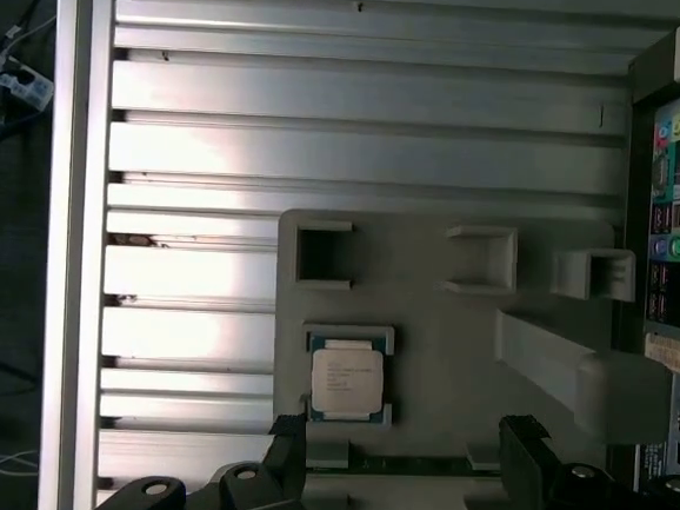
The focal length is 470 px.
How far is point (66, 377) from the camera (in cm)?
29.8
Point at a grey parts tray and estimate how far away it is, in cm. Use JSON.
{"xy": [427, 278], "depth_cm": 29.7}
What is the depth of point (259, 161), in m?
0.300
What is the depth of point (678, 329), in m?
0.259
